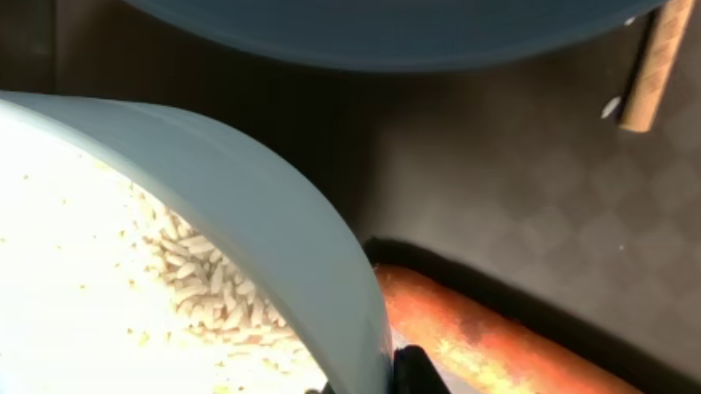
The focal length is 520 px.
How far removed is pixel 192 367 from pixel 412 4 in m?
0.103

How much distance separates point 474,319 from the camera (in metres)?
0.142

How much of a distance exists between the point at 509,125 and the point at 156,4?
9.4 cm

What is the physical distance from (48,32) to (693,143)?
182 mm

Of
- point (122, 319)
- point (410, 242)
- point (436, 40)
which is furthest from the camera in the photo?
point (410, 242)

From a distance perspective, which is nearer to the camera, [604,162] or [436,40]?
[436,40]

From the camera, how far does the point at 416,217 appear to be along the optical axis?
0.150 metres

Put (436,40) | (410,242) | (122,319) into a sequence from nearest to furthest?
(436,40)
(122,319)
(410,242)

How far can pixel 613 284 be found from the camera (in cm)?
15.0

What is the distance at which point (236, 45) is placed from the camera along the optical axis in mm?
99

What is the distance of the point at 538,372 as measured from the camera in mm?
139

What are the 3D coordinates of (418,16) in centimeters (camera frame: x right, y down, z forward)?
(1.5, -4.0, 11.4)

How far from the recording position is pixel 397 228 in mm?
151

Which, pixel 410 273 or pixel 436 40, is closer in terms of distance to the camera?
pixel 436 40

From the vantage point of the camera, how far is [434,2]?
0.120 meters

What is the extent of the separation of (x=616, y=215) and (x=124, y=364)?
139mm

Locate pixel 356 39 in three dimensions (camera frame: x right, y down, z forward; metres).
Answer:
(0.001, -0.032, 0.105)

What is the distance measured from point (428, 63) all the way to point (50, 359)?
0.117 metres

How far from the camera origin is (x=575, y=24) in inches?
3.65

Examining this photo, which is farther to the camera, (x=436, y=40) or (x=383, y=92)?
(x=383, y=92)

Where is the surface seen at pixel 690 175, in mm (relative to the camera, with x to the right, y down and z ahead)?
(97, -6, 141)

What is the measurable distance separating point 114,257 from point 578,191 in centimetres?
12.4

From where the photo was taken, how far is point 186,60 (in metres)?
0.146
